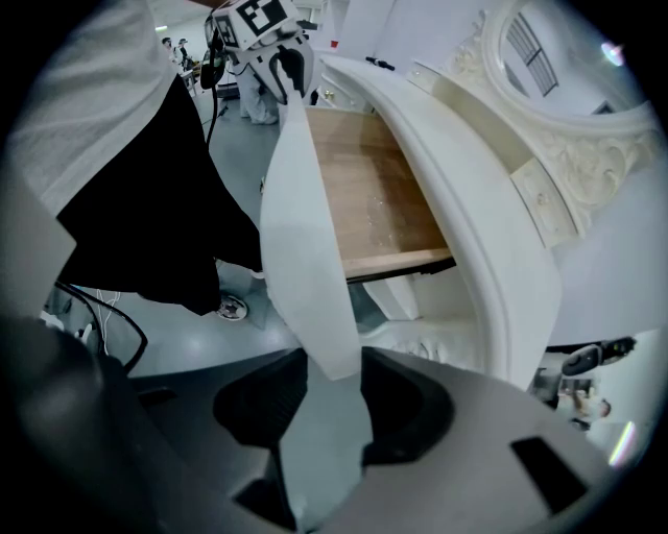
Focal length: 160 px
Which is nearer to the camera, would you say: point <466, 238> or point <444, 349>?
Point <466, 238>.
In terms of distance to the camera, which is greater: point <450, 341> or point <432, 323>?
Point <432, 323>.
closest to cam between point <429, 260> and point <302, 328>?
Point <302, 328>.
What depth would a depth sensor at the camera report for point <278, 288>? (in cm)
About 8.7 cm.
